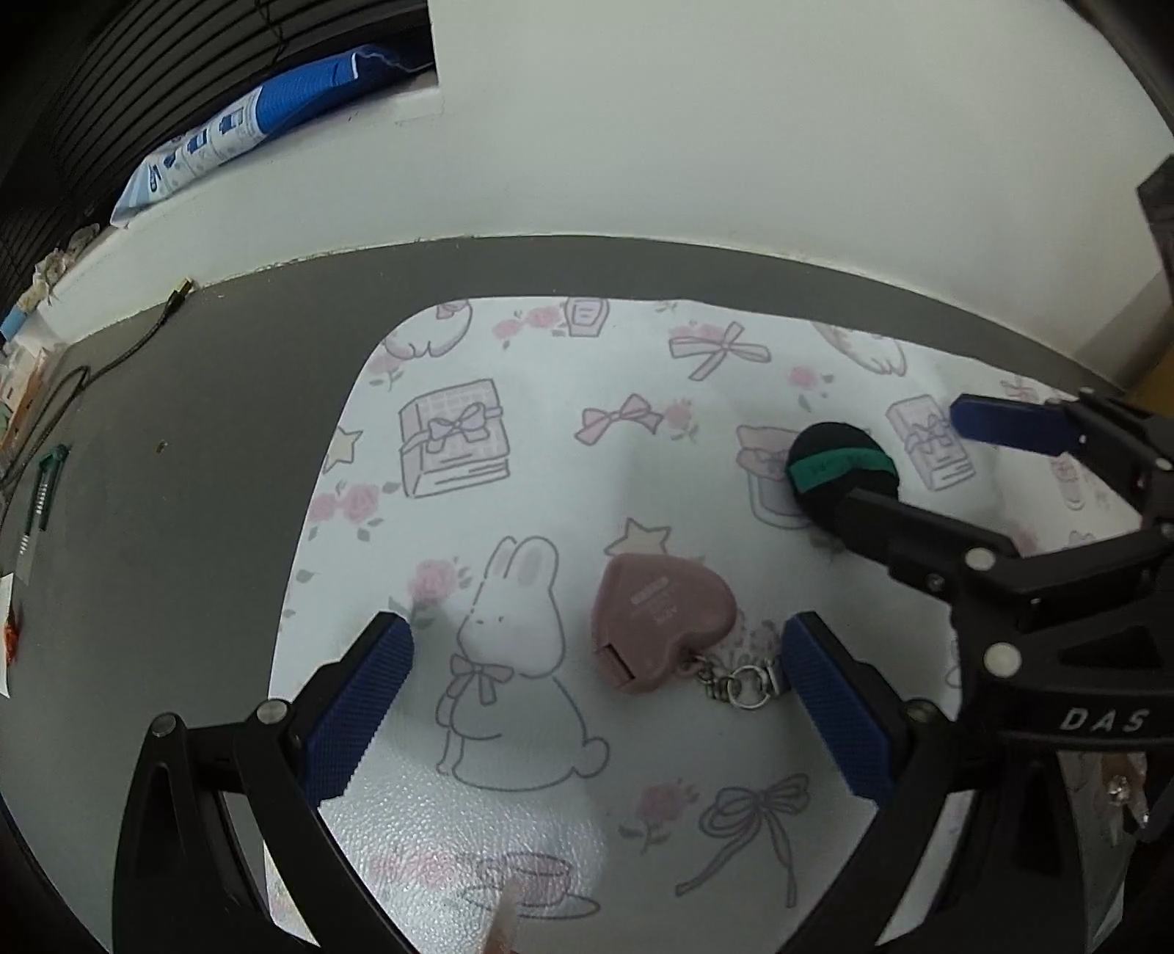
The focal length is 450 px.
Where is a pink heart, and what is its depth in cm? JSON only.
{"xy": [660, 623], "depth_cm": 9.8}
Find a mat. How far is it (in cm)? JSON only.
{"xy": [513, 381], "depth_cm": 15.5}
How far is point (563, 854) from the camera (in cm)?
8.8
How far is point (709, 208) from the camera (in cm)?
18.1
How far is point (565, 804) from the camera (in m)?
0.095
